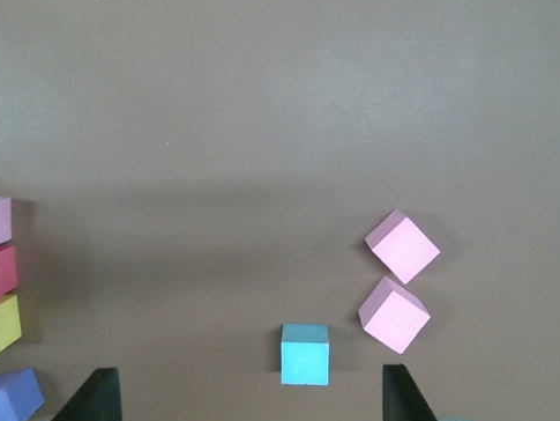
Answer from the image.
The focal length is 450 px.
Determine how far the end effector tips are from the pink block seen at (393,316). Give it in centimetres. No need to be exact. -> About 43 cm straight-line.
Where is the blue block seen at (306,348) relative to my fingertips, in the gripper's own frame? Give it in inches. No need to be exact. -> The hand-frame displacement from the fingertips to the blue block seen at (306,348) is 2 in to the right, 7 in down and 15 in forward.
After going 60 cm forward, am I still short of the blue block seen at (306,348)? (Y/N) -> N
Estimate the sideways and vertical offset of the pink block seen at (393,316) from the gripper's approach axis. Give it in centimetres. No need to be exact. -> Move the gripper 15 cm to the right and 12 cm down.
